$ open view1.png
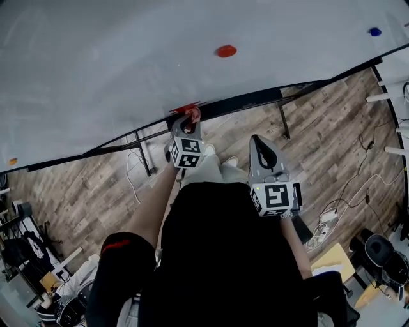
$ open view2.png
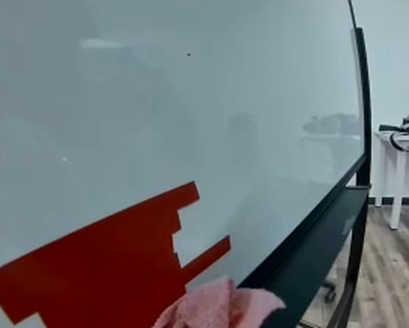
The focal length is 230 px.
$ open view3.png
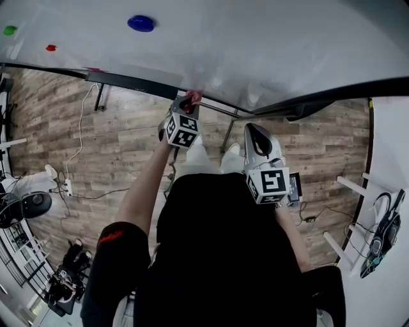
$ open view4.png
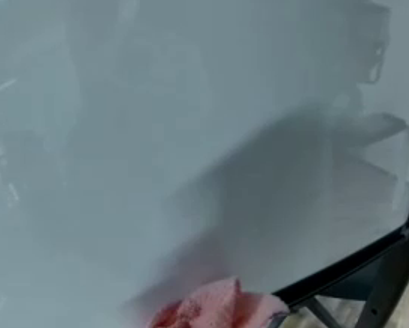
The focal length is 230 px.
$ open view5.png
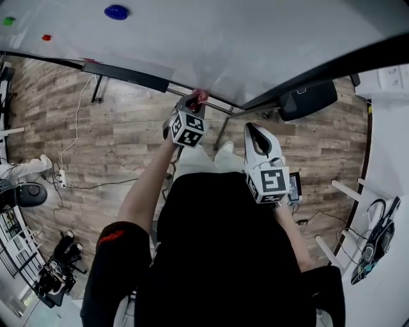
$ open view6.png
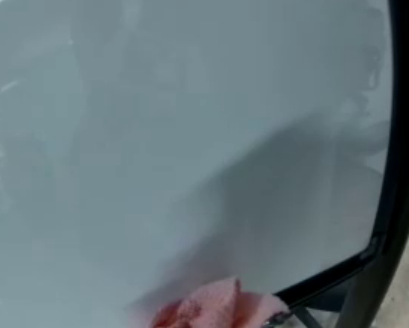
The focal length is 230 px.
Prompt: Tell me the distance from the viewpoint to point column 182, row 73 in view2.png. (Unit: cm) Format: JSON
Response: {"answer_cm": 11.5}

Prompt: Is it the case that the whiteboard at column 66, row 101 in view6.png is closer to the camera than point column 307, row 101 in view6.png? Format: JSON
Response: {"answer": true}

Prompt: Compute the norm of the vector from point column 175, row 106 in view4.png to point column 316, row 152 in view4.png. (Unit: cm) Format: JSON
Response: {"answer_cm": 7.5}

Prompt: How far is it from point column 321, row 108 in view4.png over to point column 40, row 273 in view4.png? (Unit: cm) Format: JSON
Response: {"answer_cm": 16.9}

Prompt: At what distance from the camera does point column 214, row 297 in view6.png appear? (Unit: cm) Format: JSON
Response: {"answer_cm": 9.2}

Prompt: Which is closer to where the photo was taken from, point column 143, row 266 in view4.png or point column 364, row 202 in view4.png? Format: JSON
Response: {"answer": "point column 143, row 266 in view4.png"}

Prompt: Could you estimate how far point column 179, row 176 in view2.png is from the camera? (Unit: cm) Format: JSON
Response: {"answer_cm": 11.2}

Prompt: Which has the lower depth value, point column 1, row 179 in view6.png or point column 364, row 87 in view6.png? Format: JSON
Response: {"answer": "point column 1, row 179 in view6.png"}

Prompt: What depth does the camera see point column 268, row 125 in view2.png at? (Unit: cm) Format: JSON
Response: {"answer_cm": 17.4}

